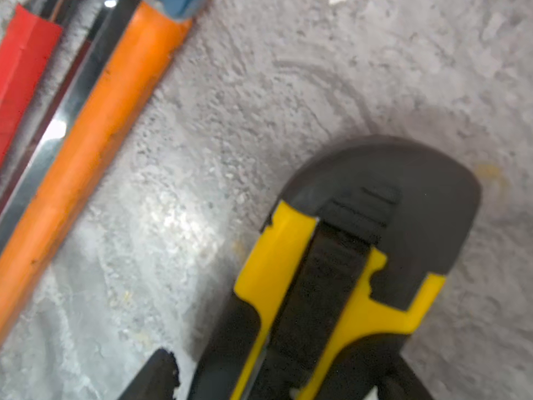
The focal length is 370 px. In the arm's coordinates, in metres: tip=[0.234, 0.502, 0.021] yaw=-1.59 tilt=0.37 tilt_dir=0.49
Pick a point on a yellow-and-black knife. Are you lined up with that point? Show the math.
Yellow-and-black knife: at (341, 268)
Going straight down, the gripper lands at: (267, 369)
Offset right in the image ~ 0.017 m
Offset up in the image ~ 0.032 m
Image right, in the arm's axes = (cos(yaw), sin(yaw)) = (cos(-1.59), sin(-1.59)) = (-0.019, -1.000)
Image up, in the arm's axes = (-sin(yaw), cos(yaw)) = (1.000, -0.019)
Move = offset right * image right + offset up * image up = 0.017 * (-0.019, -1.000) + 0.032 * (1.000, -0.019) = (0.032, -0.018) m
Goal = tip + move = (0.234, 0.502) + (0.032, -0.018) = (0.266, 0.484) m
Distance to move = sqrt(0.032**2 + (-0.018)**2) = 0.037 m
Lined up (within 0.02 m)? 0.037 >= 0.02, so no
